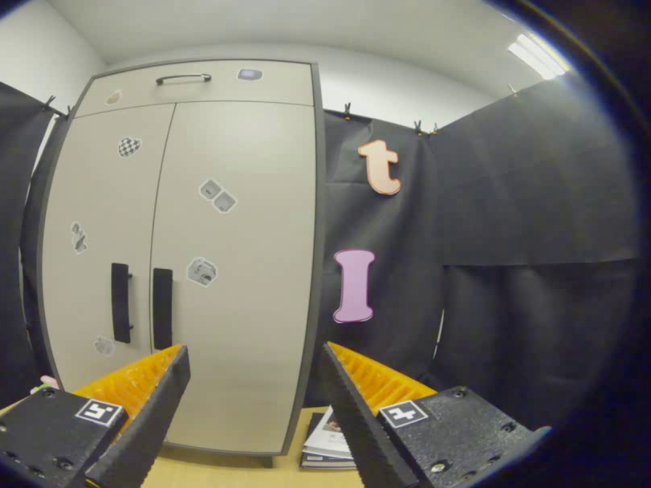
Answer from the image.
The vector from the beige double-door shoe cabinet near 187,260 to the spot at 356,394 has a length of 0.33 m.
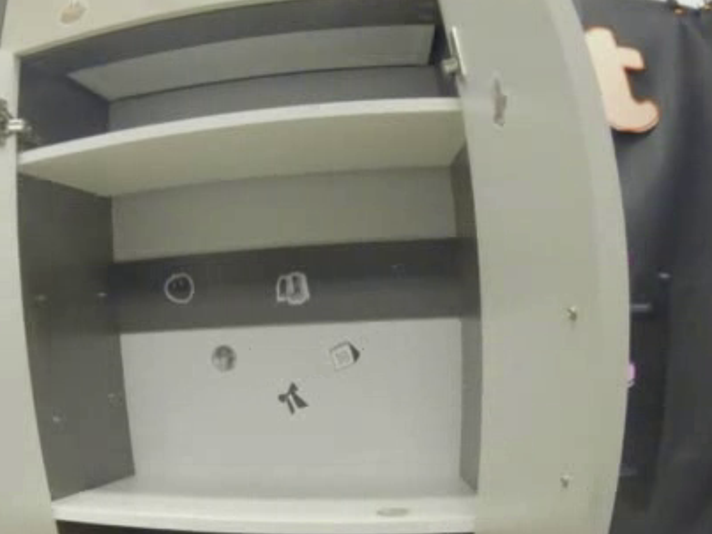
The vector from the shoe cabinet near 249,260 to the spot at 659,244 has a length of 0.81 m.
